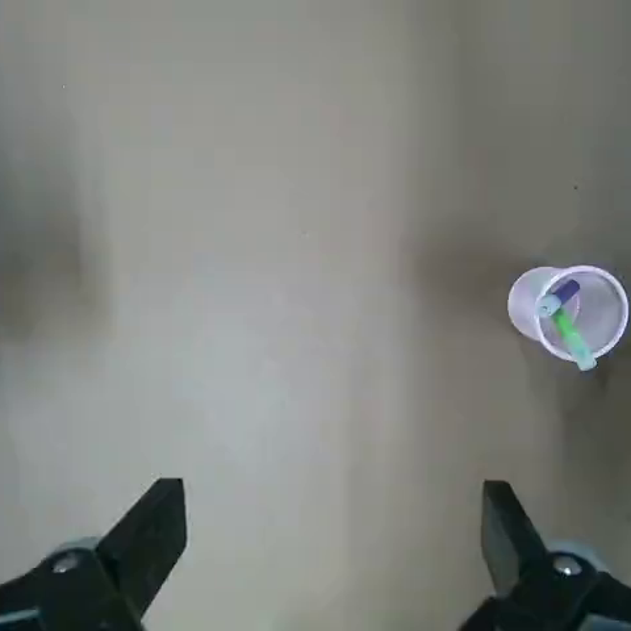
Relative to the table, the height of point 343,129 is 0.0 inches.
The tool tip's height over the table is 16.3 inches.
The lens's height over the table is 22.1 inches.
